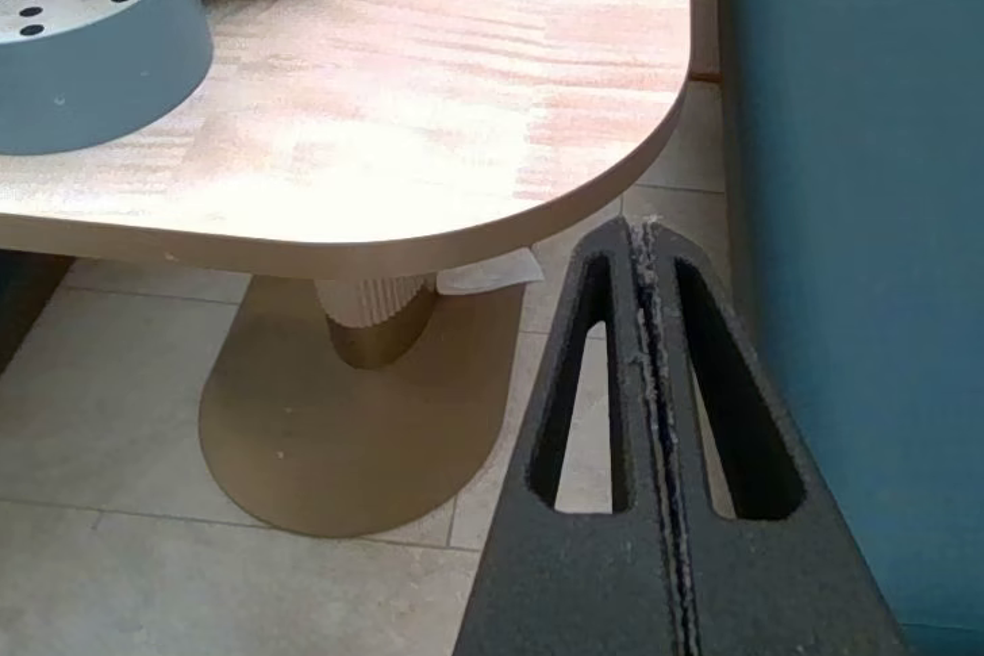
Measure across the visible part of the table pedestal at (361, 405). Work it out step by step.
Real size ≈ 38.5 cm
Endpoints: (202, 391), (501, 418)
Size in pixels = √((501 − 202)² + (418 − 391)²) = 300 px
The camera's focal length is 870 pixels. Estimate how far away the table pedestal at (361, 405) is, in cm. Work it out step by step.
Depth = focal length × real size / size in pixels = 870 × 38.5 / 300 = 111.7 cm
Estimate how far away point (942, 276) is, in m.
0.691
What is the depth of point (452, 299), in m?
1.205
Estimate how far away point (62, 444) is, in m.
1.060
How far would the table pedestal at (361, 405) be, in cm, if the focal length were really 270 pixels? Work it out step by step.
Depth = focal length × real size / size in pixels = 270 × 38.5 / 300 = 34.6 cm
